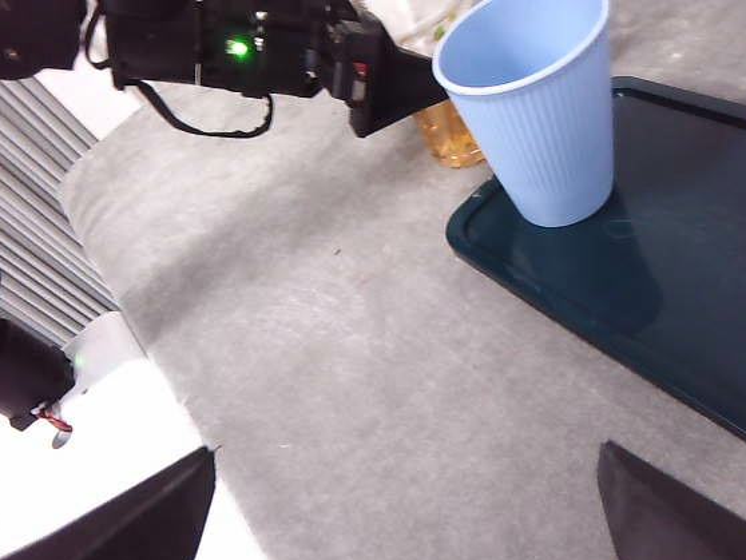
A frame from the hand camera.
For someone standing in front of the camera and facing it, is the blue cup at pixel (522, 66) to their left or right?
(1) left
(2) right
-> 1
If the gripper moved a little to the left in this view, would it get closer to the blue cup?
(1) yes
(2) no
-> 2
